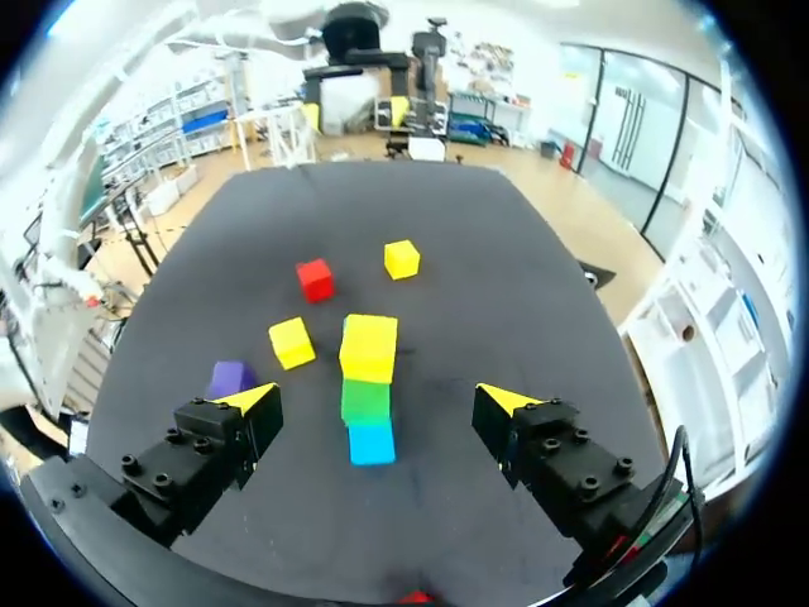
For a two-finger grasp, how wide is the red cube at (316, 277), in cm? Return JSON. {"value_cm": 3.4}
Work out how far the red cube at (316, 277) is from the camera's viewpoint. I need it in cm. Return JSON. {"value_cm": 26.8}
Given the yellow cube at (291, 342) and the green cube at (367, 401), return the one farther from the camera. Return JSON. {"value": "yellow cube"}
